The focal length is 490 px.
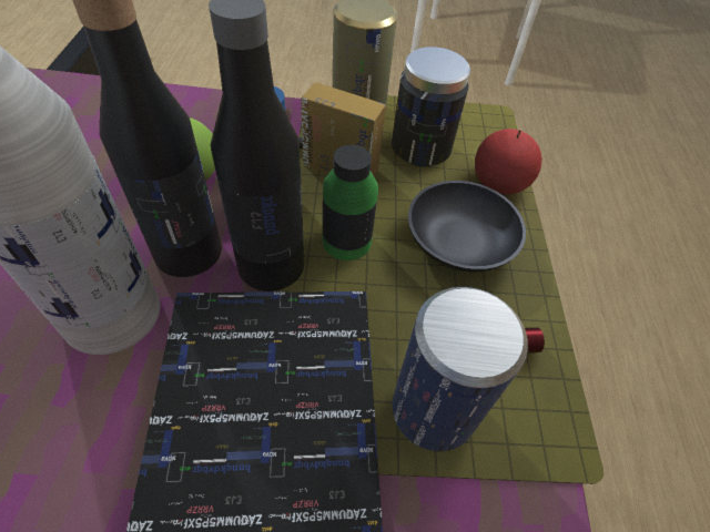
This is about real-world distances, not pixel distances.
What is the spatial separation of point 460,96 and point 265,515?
39.9cm

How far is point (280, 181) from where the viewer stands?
339mm

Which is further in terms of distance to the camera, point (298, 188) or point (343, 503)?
point (298, 188)

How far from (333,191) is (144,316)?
179 mm

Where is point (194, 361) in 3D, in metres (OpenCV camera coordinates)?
(-0.122, 0.073, 0.380)

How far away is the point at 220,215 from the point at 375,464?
28.0cm

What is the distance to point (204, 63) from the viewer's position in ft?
5.94

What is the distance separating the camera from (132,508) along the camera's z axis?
0.32 meters

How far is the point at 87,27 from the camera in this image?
0.922 ft

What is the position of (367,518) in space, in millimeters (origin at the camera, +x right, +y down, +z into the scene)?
(8, 164, 320)

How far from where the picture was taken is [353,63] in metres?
0.52

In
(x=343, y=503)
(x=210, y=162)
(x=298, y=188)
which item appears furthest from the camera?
(x=210, y=162)

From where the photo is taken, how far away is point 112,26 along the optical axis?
0.28 m

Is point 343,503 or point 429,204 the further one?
point 429,204

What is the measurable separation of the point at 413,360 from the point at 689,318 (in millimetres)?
1270

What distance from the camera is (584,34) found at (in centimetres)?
213.8

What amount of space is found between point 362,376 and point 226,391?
3.98 inches

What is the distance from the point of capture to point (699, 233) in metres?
1.44

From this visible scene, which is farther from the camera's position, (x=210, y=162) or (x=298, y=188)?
(x=210, y=162)

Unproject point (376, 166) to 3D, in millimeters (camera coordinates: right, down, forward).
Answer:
(23, -106, 525)

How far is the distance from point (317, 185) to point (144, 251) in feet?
0.59

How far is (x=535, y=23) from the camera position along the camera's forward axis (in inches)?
85.41

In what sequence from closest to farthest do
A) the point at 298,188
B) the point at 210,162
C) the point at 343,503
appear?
1. the point at 343,503
2. the point at 298,188
3. the point at 210,162
